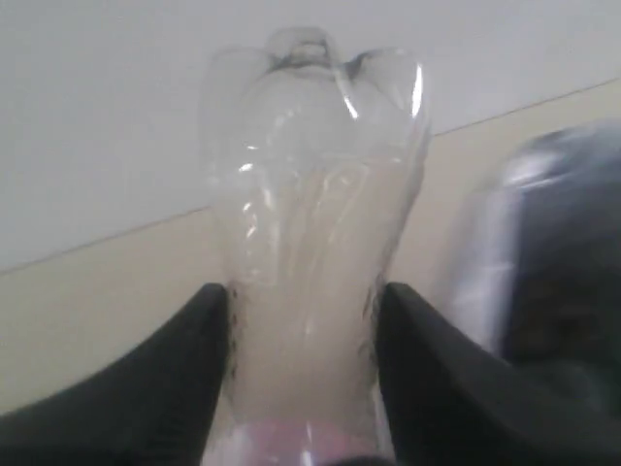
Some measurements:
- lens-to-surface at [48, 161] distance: 0.397 meters.
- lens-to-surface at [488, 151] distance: 0.622 meters.
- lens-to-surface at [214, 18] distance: 0.351 meters.
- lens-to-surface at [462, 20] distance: 0.467 meters.
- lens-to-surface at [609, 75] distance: 0.677 meters.
